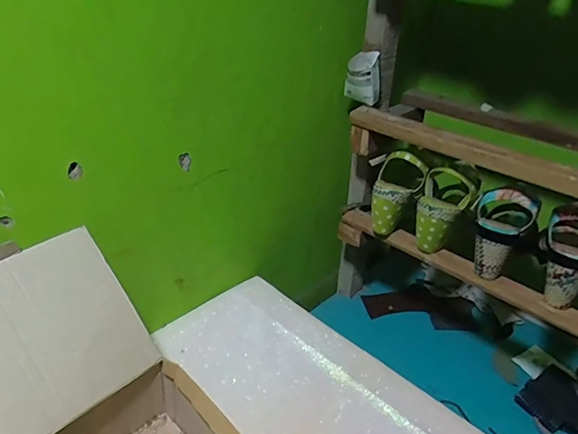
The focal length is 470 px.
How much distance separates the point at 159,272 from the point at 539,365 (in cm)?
70.0

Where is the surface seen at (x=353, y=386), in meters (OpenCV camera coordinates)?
(0.090, 0.236, 0.649)

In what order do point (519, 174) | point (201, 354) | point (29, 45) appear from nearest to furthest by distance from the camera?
point (29, 45) < point (519, 174) < point (201, 354)

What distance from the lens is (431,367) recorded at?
85.4cm

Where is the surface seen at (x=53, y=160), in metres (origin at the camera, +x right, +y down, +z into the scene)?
(-0.257, -0.062, 0.510)

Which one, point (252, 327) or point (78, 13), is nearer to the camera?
point (78, 13)

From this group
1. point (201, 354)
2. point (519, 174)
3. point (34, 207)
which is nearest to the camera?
point (34, 207)

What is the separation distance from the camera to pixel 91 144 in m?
0.535

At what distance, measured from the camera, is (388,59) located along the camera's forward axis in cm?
76.8

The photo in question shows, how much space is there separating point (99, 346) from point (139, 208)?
0.184 metres

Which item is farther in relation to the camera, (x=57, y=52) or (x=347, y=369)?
(x=347, y=369)

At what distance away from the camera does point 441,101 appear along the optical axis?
81.7 cm

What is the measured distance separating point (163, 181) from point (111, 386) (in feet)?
0.866

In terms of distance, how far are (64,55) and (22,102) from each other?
6.4cm

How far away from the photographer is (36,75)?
0.467 metres

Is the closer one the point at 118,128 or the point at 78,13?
the point at 78,13

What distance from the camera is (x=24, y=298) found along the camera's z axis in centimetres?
50.5

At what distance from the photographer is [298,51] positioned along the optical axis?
74.7 centimetres

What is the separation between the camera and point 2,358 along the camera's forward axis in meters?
0.478

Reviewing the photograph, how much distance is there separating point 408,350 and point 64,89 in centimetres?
71.4

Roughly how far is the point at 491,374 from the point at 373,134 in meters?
0.486

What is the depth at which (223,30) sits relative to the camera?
0.599 metres

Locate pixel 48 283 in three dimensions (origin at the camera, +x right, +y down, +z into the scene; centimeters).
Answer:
(-26.9, 7.5, 52.2)
